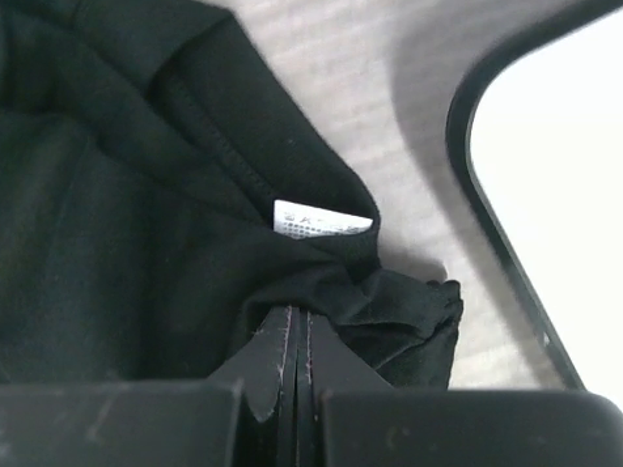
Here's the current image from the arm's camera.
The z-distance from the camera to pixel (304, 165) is 14.5 cm.
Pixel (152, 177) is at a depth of 14.5 cm.
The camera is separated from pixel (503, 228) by 12.7 cm.
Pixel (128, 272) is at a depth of 14.8 cm.
